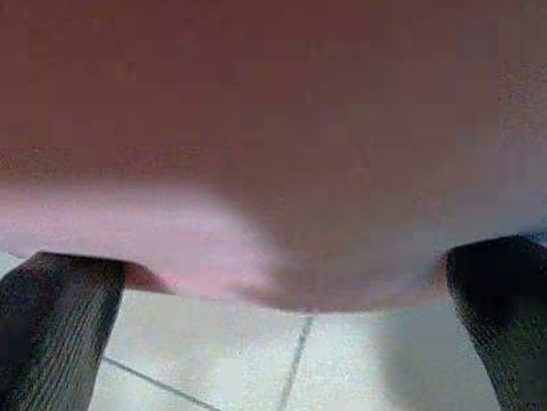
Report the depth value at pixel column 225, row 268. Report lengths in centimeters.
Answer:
Its depth is about 8.7 centimeters.
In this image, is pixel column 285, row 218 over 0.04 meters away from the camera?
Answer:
yep
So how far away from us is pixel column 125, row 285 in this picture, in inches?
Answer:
3.9 inches, roughly.
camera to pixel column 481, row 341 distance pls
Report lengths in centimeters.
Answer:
Its depth is about 8.7 centimeters.
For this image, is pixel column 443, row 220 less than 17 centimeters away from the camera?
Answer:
yep
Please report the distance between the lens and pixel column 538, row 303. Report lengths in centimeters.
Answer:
Pixel column 538, row 303 sits about 7.5 centimeters away.
